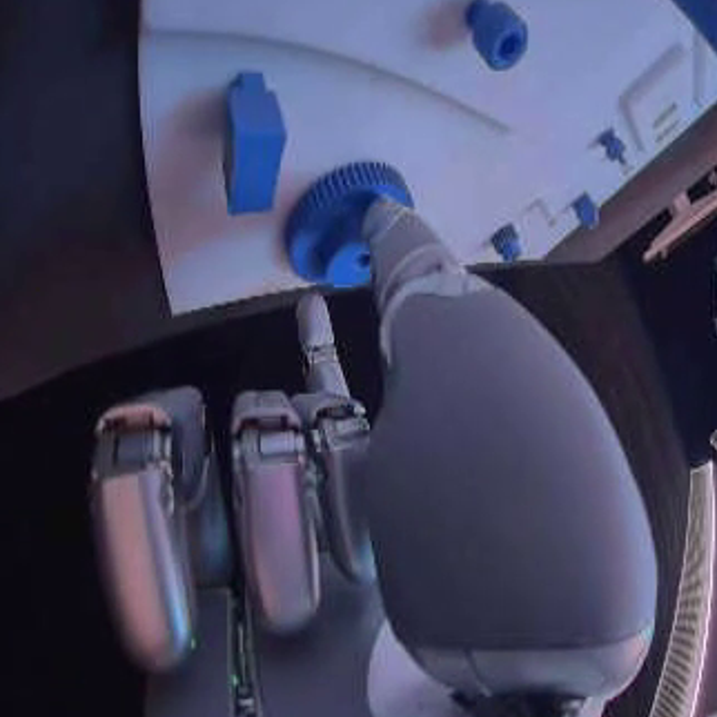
So how long's the blue block at (254, 143)?
[a] 47 millimeters [b] 68 millimeters [c] 33 millimeters

c

Next, the distance between the gear at (332, 219) and the blue block at (254, 143).
[a] 27 millimeters [b] 129 millimeters [c] 59 millimeters

c

Which is more close to camera, the gear at (332, 219) or the blue block at (254, 143)?
[a] the blue block [b] the gear

a

